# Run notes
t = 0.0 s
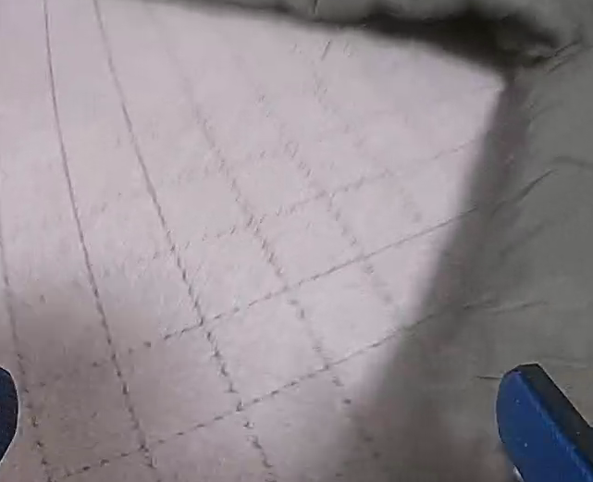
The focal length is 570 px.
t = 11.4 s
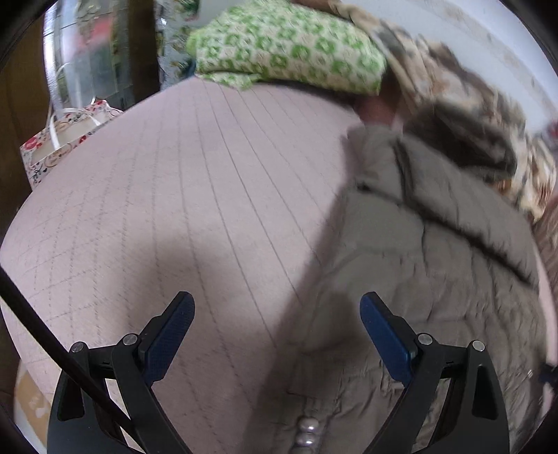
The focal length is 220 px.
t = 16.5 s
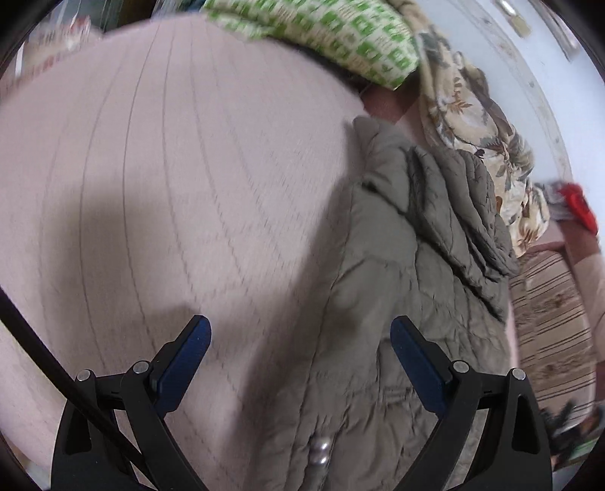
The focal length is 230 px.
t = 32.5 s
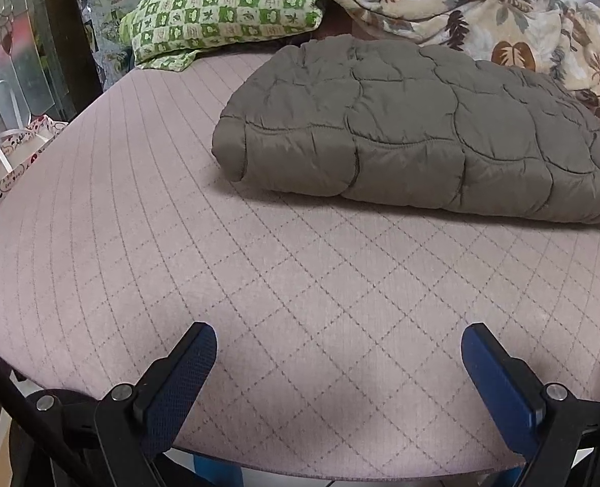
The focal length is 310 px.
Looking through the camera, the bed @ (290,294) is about 0.249 m away.
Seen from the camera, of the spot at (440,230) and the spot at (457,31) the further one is the spot at (457,31).
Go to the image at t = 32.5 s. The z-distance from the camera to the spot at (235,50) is 0.661 m.
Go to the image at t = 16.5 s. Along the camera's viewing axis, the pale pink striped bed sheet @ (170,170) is 0.150 m out.
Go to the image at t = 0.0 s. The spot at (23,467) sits 0.160 m from the camera.
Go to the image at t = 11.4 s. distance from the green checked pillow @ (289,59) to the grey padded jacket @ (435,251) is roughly 0.475 m
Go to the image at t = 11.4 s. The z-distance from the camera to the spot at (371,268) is 0.154 m.
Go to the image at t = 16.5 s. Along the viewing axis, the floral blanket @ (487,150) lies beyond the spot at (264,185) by 0.260 m.
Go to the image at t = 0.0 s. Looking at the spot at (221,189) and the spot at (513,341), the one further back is the spot at (221,189).
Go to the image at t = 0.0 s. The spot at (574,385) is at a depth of 0.154 m.
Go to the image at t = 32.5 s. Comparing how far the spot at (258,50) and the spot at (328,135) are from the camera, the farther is the spot at (258,50).
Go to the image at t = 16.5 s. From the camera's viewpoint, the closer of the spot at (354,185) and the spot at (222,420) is the spot at (222,420).
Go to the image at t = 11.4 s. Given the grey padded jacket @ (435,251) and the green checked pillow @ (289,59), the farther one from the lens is the green checked pillow.
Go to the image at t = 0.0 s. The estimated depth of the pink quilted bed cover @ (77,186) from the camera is 0.235 m.
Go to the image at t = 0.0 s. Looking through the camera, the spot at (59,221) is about 0.222 m away.
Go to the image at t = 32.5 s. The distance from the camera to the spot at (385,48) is 0.354 m.
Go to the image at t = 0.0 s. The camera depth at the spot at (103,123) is 0.262 m.
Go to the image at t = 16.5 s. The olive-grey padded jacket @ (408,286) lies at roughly 0.195 m from the camera.
